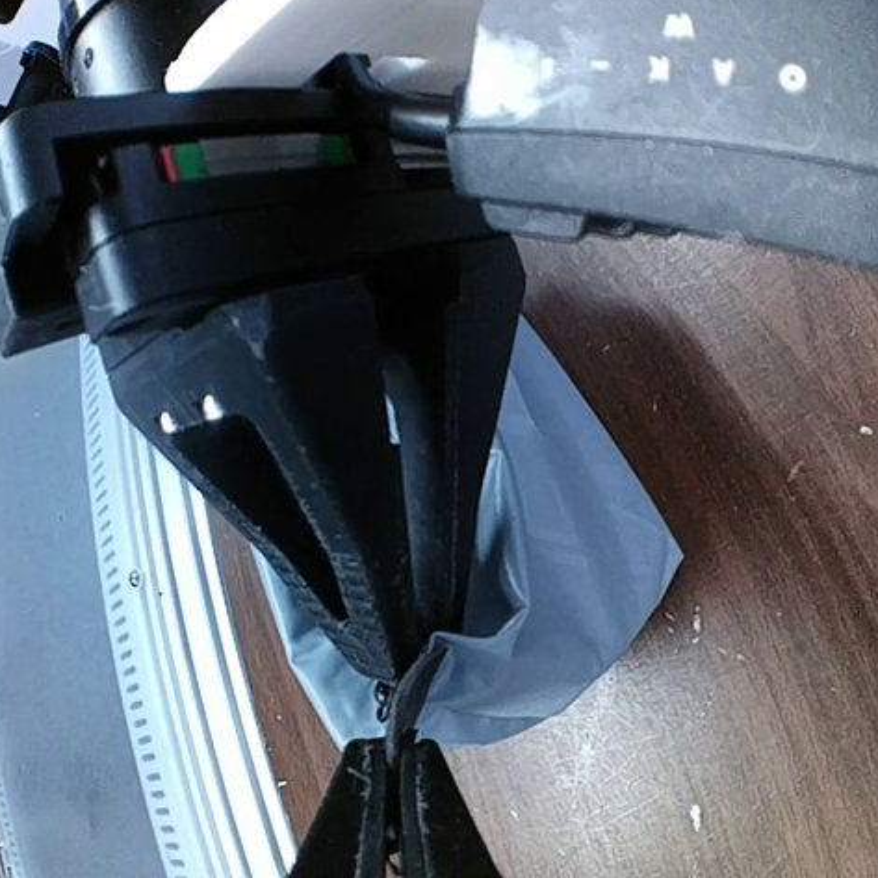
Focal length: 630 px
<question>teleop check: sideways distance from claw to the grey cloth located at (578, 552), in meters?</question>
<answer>Right: 0.048m.</answer>
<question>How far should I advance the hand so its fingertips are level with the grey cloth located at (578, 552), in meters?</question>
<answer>0.065m.</answer>
